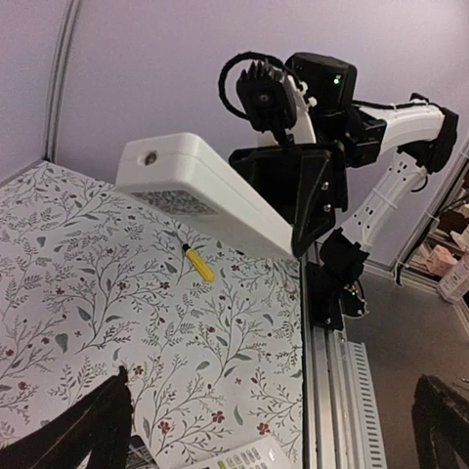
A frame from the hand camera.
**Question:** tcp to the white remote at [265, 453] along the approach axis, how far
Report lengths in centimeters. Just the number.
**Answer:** 13.3

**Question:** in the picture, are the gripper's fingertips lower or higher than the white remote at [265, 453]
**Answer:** higher

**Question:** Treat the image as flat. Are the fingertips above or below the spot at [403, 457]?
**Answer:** above

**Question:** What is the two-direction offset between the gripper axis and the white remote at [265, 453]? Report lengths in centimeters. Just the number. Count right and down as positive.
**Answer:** -0.8, 30.9

